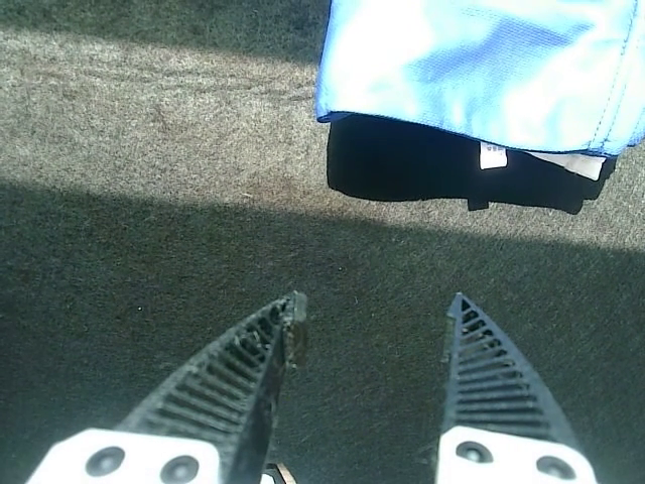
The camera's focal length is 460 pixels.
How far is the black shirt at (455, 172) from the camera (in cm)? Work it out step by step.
Actual size: about 17.2 cm
Edge pixels: (326, 151), (598, 196)
Size in the image = sqrt((598 - 326)^2 + (196 - 151)^2) = 276 px
Depth = focal length * actual size / size in the image = 460 * 17.2 / 276 = 28.7 cm
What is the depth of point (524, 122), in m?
0.229
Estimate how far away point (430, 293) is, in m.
0.270
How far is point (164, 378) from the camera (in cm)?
25.4
